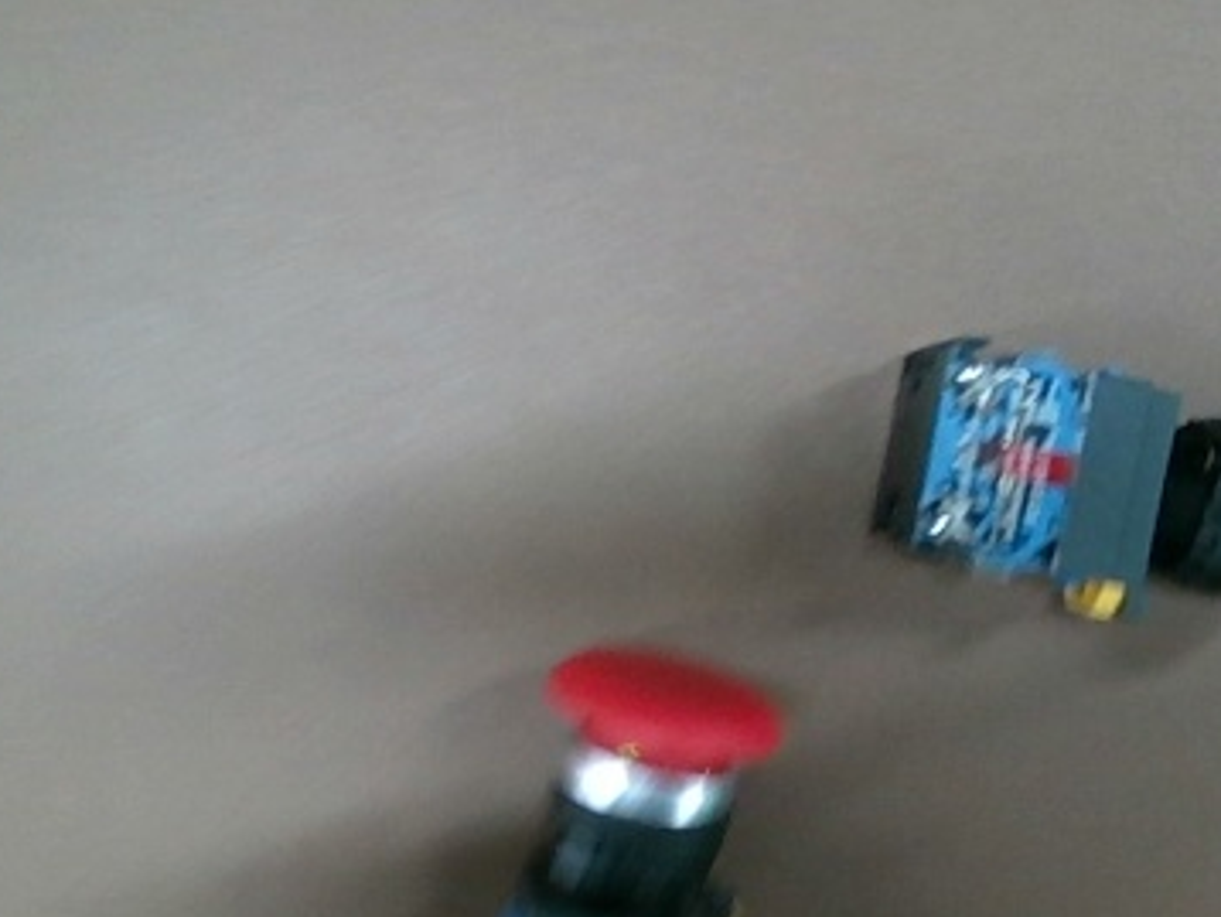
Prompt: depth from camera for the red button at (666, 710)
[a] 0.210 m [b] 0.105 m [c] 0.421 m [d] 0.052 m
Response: [a] 0.210 m

